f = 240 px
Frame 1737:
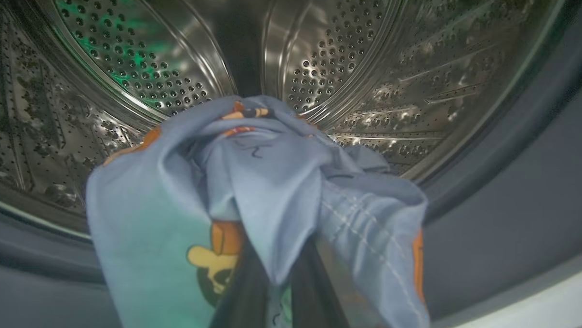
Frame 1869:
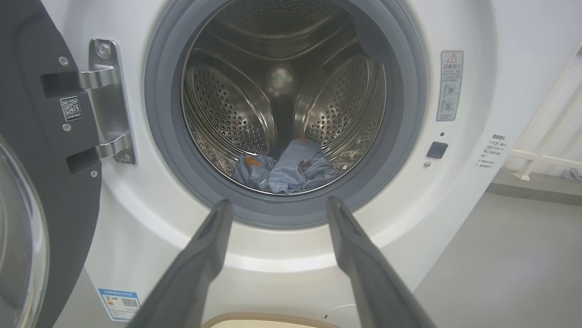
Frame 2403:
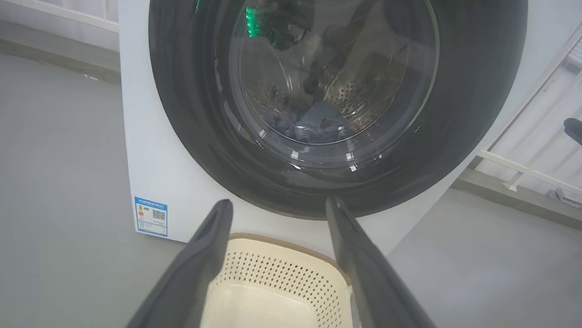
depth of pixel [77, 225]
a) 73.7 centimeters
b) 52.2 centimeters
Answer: b
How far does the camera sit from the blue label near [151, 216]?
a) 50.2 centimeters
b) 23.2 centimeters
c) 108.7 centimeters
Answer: a
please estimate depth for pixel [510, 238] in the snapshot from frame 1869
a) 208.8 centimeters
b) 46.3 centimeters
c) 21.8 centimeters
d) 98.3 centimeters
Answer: d
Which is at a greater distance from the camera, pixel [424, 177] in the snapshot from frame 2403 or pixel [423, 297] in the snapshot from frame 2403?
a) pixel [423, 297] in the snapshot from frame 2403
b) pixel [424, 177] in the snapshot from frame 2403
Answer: a
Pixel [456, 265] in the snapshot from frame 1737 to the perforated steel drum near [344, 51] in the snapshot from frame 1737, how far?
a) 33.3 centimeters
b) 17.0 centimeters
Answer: a
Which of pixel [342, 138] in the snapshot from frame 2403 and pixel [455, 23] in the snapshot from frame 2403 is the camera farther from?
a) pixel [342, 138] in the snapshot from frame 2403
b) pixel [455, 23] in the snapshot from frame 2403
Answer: a
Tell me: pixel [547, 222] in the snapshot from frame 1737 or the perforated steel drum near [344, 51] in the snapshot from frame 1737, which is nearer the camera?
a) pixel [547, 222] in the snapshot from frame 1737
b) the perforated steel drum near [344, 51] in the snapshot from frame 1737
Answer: a
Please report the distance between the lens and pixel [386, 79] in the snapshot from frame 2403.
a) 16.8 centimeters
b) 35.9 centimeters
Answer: b
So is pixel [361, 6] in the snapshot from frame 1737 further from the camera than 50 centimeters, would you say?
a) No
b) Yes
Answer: a
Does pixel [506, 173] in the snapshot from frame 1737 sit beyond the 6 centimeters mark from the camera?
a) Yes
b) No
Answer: a
